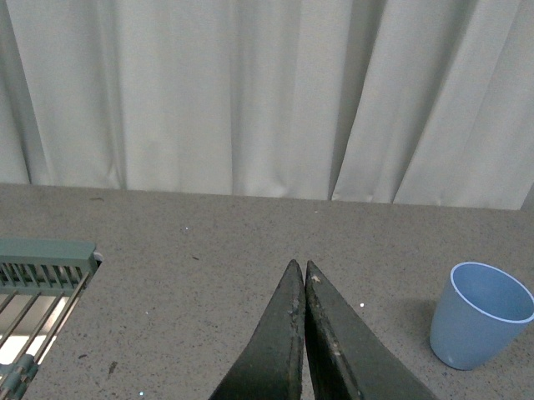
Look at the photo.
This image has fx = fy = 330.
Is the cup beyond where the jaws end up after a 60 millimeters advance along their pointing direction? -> yes
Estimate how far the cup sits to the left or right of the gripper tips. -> 197 millimeters to the right
